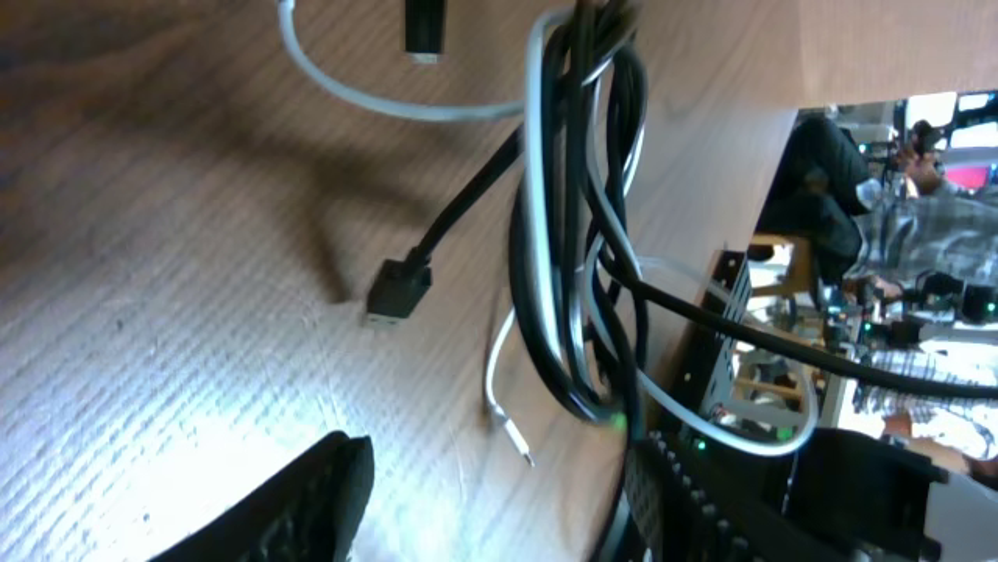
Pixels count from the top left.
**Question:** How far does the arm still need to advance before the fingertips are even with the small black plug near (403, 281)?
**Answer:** ~9.3 centimetres

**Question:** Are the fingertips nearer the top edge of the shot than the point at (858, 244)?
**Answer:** no

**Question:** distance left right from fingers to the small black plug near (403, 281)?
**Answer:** left 3.5 centimetres

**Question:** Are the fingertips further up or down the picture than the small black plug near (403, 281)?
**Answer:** down

